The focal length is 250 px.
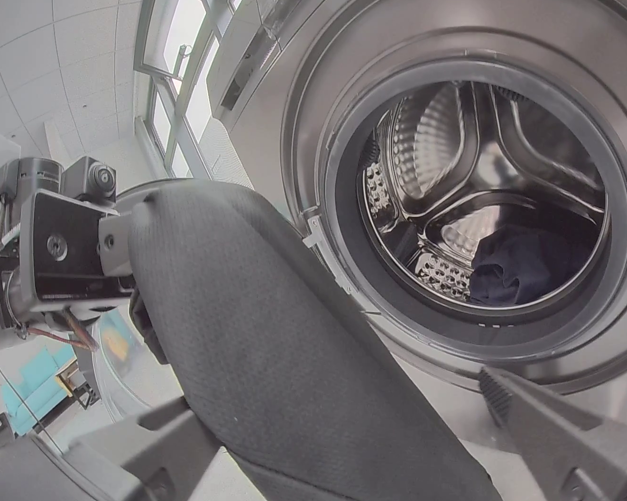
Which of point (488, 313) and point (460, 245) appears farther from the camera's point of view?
point (460, 245)

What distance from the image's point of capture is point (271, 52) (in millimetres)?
232

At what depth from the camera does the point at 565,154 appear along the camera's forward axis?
25.0 centimetres

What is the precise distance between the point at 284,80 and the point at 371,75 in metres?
0.11

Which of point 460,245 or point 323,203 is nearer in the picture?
point 323,203

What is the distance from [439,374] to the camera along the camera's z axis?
0.31 meters

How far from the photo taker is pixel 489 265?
0.33m

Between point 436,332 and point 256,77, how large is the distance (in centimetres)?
40.1

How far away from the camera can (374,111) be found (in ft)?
0.65

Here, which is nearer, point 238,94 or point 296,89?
point 296,89

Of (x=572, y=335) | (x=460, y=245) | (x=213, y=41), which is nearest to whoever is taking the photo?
(x=572, y=335)

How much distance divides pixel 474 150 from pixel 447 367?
37.0 cm

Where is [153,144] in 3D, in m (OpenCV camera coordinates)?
(-2.506, -1.571, 3.357)

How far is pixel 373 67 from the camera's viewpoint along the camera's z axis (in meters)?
0.18

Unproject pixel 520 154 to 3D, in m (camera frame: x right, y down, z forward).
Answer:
(0.338, -0.163, 0.302)

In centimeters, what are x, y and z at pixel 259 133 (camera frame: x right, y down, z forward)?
(-8.0, -16.2, 32.8)

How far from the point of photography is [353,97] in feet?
0.67

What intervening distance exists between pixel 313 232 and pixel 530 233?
1.134ft

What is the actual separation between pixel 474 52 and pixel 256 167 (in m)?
0.33

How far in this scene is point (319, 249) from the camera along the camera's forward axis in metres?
0.37

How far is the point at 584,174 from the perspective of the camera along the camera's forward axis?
0.790 ft

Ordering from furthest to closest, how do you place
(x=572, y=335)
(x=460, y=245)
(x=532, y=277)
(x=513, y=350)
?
(x=460, y=245)
(x=532, y=277)
(x=513, y=350)
(x=572, y=335)

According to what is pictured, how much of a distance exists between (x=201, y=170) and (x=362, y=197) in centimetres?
275.7
